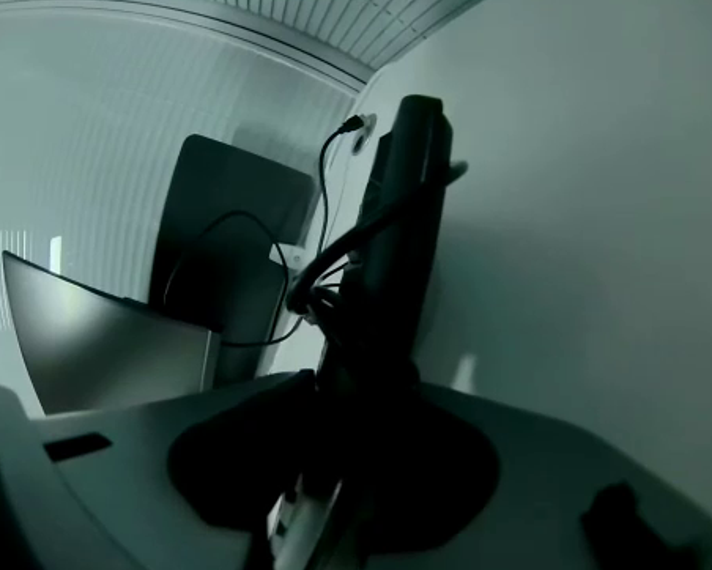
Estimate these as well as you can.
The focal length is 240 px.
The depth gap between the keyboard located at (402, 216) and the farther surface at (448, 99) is 6.8 centimeters.
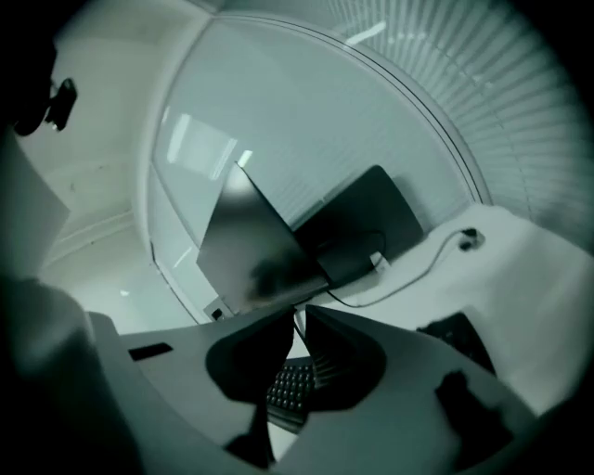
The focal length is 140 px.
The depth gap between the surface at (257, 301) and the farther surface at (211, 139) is 7.2 centimeters.
